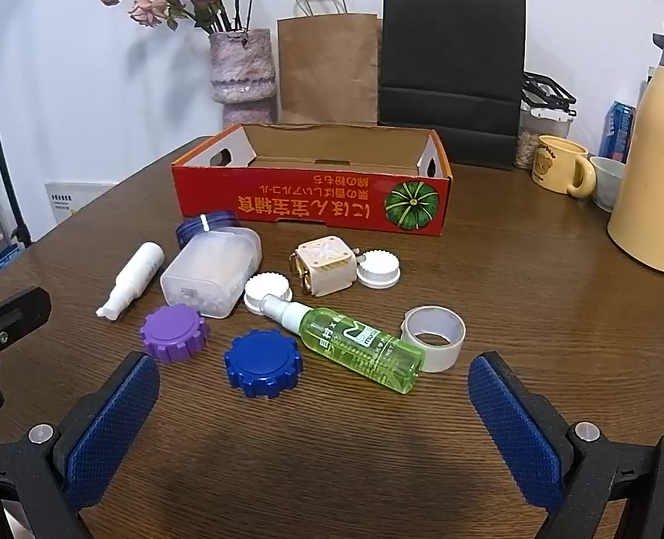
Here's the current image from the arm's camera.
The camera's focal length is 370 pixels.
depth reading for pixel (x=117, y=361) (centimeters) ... 25.1
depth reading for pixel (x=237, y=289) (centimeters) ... 29.8
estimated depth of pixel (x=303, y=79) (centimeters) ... 65.5
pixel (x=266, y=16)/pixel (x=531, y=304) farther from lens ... pixel (x=266, y=16)
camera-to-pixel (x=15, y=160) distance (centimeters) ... 101.0
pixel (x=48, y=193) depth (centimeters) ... 104.1
